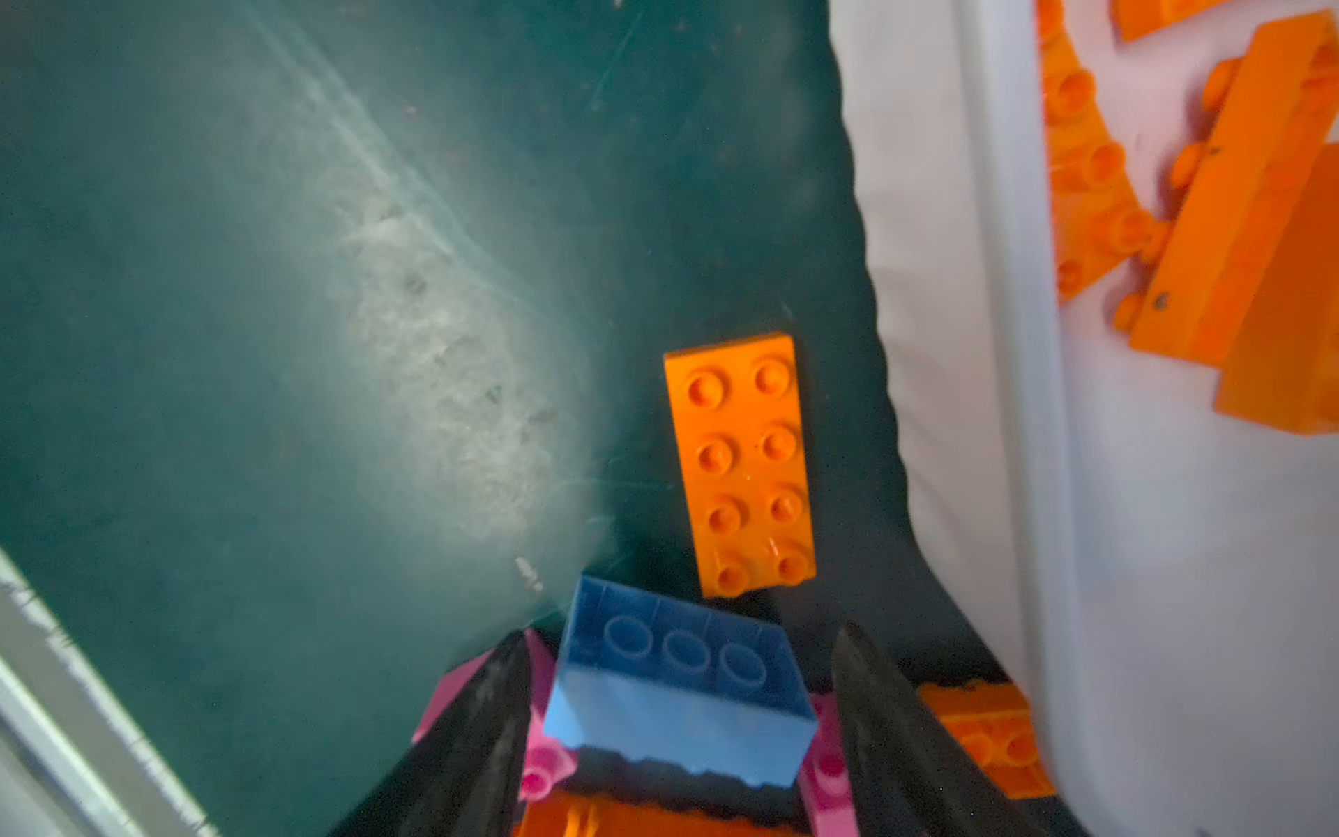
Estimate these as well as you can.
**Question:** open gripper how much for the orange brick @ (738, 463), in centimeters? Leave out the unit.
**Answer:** 3.2

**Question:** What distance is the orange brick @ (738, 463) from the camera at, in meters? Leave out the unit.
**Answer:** 0.120

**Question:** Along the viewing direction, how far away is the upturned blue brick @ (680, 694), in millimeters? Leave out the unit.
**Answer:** 113

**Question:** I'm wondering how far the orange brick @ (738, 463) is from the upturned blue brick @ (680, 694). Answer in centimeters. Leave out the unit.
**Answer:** 5.4

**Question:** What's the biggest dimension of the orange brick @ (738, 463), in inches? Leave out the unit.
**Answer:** 2.5

